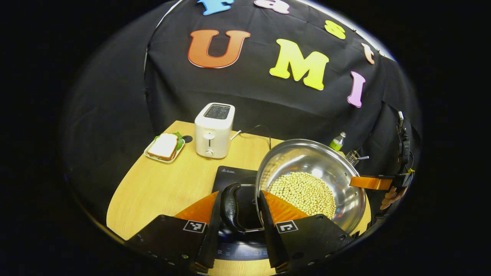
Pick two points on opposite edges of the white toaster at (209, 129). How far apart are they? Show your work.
Real span: about 11.3 cm
Edge pixels: (195, 127), (231, 132)
Apparent span = sqrt((231 - 195)^2 + (132 - 127)^2) = 36 px
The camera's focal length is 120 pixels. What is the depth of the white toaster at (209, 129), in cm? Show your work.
Distance from the camera = focal length * real span / apparent span = 120 * 11.3 / 36 = 37.7 cm
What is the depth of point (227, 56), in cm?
46.0
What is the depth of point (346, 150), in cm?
71.3
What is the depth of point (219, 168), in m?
0.344
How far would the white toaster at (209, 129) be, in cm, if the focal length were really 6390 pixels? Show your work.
Distance from the camera = focal length * real span / apparent span = 6390 * 11.3 / 36 = 2005.8 cm
